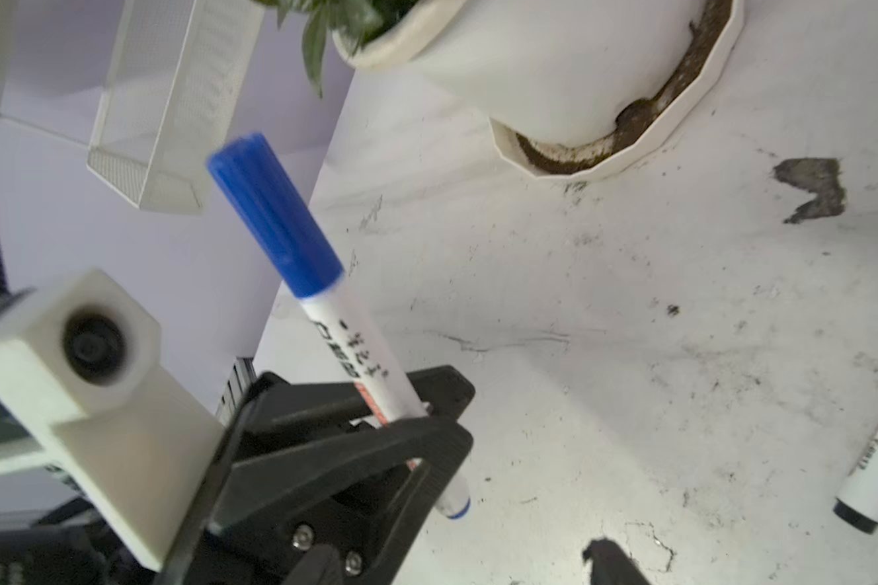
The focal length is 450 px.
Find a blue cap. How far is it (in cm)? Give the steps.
Location: (247, 170)
Opposite edges: (251, 232), (302, 200)
Apparent size = √((302 − 251)² + (232 − 200)²) = 60 px
Actual size ≈ 1.3 cm
Distance = focal length × actual size / apparent size = 450 × 1.3 / 60 = 9.8 cm
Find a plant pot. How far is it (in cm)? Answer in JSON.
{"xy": [551, 21], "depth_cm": 17.5}
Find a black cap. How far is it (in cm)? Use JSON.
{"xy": [842, 509], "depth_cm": 15.8}
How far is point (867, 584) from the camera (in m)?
0.158
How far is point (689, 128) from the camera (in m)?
0.229
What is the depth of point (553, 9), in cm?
17.1
